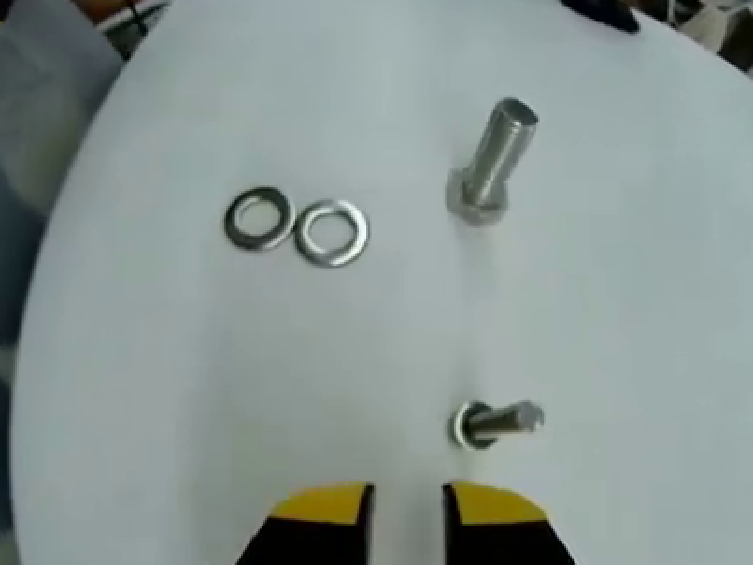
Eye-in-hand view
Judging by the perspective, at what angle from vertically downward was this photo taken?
24°
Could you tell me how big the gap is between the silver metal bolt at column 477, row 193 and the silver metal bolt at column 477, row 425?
3.4 inches
